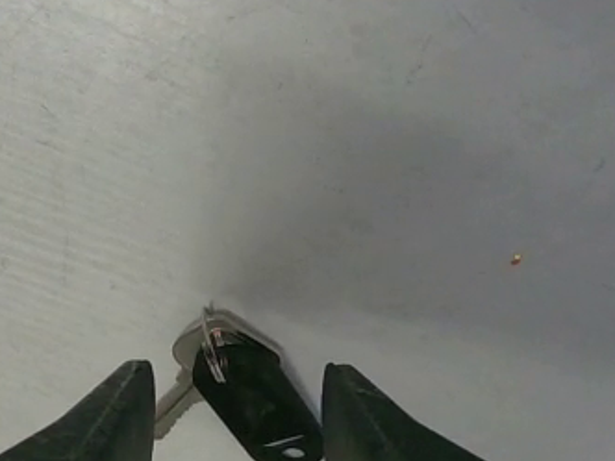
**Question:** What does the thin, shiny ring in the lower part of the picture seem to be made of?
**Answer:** Metal

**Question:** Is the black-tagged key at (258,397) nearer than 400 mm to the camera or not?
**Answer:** Yes.

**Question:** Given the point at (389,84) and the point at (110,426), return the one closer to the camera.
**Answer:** The point at (110,426).

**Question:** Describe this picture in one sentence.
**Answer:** A key with a black tag lies on a plain pale grey surface at the bottom of the view, by the gripper's dark fingers.

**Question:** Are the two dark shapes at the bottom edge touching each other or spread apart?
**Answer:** Spread apart

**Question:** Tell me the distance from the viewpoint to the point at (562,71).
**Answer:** 137 mm.

